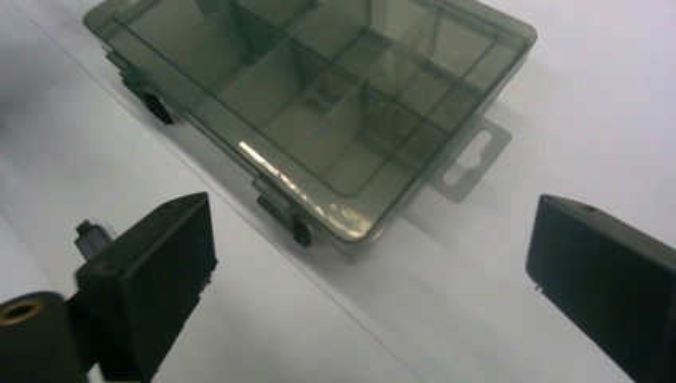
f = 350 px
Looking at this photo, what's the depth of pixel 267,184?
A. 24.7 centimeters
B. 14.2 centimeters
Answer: B
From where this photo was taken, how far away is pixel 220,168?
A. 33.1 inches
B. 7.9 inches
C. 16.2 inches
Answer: B
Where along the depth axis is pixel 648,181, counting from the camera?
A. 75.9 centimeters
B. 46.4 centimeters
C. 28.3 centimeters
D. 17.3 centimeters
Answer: D
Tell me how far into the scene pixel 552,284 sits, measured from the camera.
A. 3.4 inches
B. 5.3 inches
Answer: A
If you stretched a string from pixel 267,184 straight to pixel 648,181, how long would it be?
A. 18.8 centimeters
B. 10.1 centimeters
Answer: A
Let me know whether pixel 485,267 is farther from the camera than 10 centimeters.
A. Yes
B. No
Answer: A
